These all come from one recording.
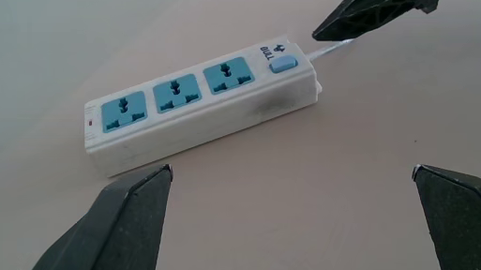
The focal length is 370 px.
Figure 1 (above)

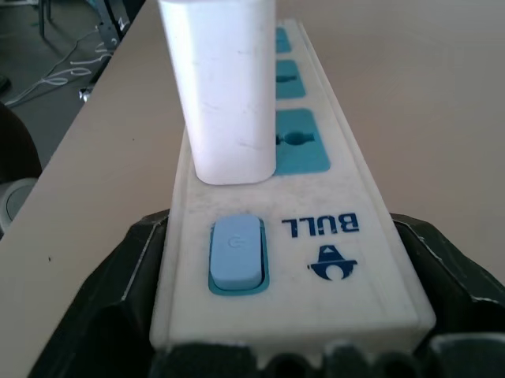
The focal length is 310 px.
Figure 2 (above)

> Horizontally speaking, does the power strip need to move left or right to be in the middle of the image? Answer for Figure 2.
left
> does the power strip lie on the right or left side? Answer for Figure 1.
left
